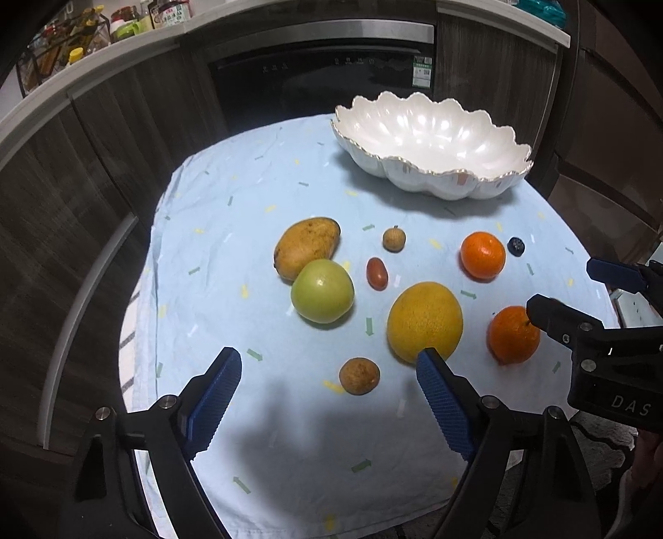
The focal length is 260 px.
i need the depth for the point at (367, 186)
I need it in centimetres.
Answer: 30.1
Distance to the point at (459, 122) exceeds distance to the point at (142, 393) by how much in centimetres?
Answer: 16.1
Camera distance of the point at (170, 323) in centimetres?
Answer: 21.3
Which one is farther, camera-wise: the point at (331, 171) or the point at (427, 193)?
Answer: point at (331, 171)
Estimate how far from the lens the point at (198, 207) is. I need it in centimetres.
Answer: 30.6
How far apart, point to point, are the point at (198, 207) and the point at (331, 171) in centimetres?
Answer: 19.0
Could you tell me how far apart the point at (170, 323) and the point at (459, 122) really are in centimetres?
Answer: 50.7
